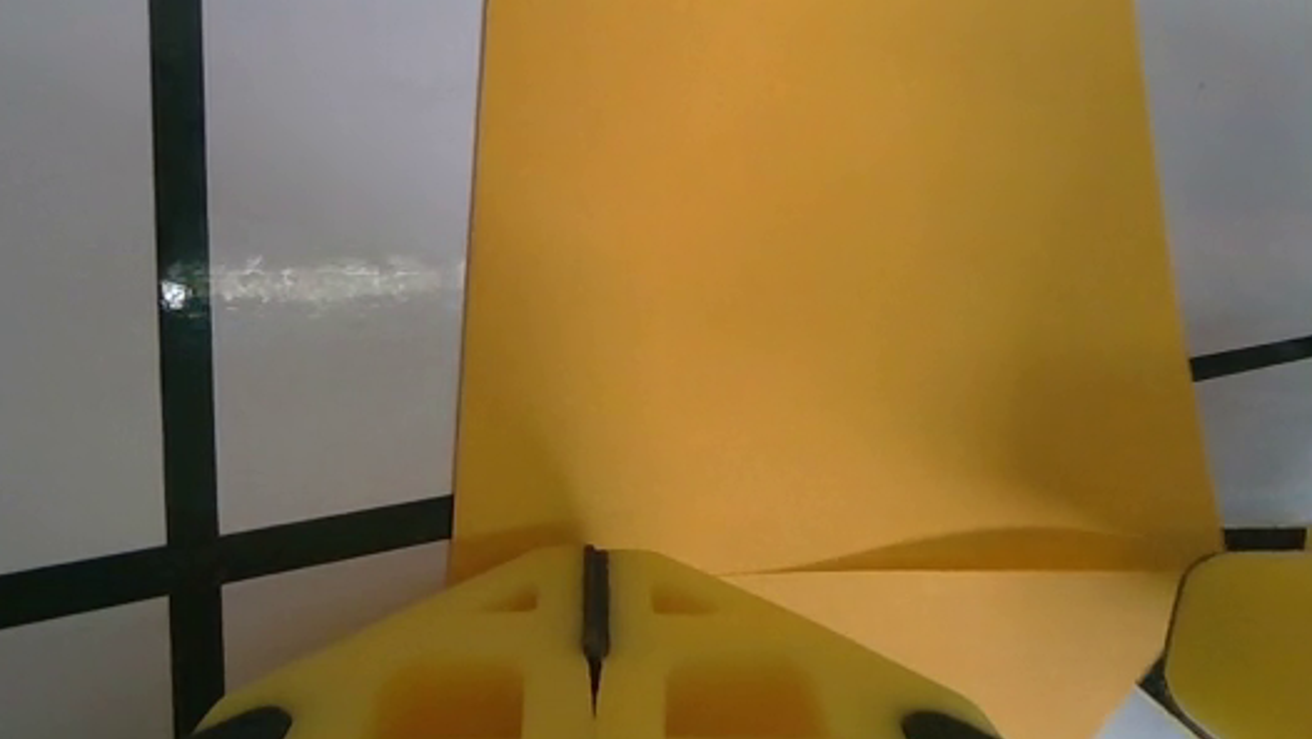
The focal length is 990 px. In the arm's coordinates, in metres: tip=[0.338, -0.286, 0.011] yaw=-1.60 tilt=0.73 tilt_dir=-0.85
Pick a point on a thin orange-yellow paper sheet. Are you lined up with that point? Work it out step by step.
Thin orange-yellow paper sheet: at (821, 295)
Spot straight below the gripper: (578, 590)
Offset right in the image ~ 0.031 m
Offset up in the image ~ 0.028 m
Image right, in the arm's axes = (cos(yaw), sin(yaw)) = (cos(-1.60), sin(-1.60)) = (-0.029, -1.000)
Image up, in the arm's axes = (-sin(yaw), cos(yaw)) = (1.000, -0.029)
Move = offset right * image right + offset up * image up = 0.031 * (-0.029, -1.000) + 0.028 * (1.000, -0.029) = (0.027, -0.032) m
Target = tip + move = (0.338, -0.286) + (0.027, -0.032) = (0.365, -0.318) m
Length of the move = sqrt(0.027**2 + (-0.032)**2) = 0.042 m
Lined up (within 0.02 m)? 0.042 >= 0.02, so no
